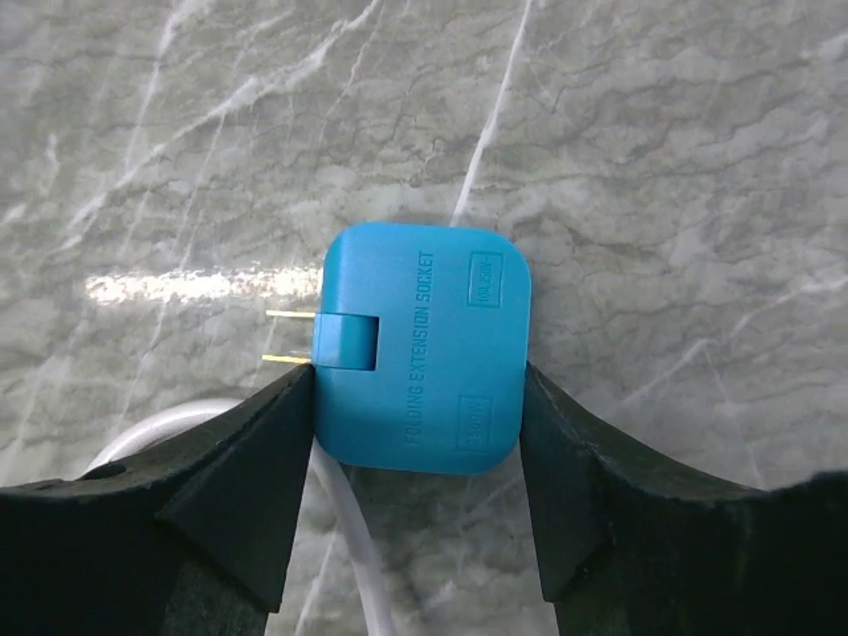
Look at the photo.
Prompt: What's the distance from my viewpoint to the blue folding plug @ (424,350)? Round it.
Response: 0.14 metres.

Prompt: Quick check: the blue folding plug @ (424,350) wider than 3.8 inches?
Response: No.

